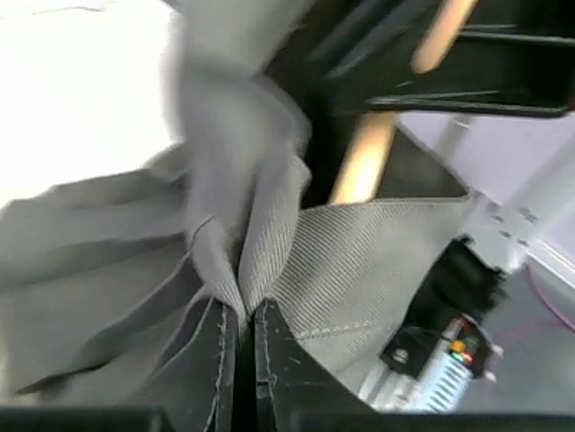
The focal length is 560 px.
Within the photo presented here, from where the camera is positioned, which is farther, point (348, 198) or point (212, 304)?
point (348, 198)

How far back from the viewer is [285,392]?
0.082m

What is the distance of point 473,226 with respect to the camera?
60.9 centimetres

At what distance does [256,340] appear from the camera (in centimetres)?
10.9

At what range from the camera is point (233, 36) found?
0.732 feet

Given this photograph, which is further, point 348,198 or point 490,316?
point 490,316

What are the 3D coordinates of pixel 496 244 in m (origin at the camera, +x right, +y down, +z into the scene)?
(0.218, 0.030, 0.597)

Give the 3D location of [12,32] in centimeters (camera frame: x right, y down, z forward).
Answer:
(-40.2, -26.7, 80.2)

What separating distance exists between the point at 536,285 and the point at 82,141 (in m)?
0.686

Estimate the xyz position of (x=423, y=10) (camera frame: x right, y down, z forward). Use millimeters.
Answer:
(40, -61, 171)

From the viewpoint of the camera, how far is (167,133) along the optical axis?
2.566 feet

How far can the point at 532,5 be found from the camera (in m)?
0.184

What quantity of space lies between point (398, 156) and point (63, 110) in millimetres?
635

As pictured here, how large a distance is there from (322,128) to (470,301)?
464mm

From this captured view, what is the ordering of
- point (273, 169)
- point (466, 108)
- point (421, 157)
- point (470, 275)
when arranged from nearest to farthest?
point (273, 169) → point (466, 108) → point (421, 157) → point (470, 275)

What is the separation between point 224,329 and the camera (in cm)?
11.4

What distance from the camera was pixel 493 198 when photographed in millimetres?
956

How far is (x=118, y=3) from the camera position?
3.093 ft

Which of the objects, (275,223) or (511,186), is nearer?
(275,223)

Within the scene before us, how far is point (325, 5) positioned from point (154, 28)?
30.35 inches

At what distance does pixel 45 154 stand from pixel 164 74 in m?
0.258

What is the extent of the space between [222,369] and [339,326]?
0.080m

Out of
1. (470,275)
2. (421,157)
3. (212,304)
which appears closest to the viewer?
(212,304)
